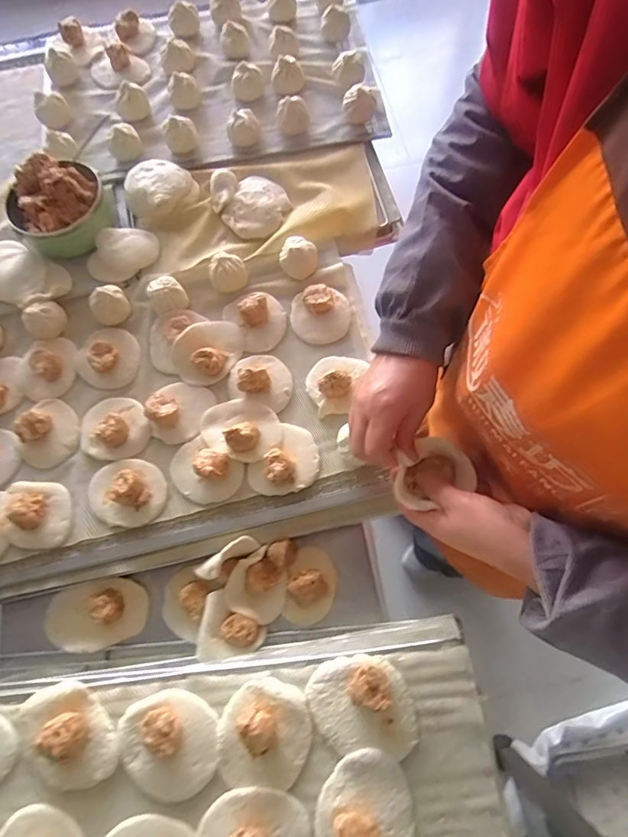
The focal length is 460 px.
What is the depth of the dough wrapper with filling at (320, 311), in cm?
64.3
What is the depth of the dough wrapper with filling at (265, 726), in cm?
44.4
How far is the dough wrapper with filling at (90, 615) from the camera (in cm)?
57.5
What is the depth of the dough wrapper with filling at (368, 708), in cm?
45.0
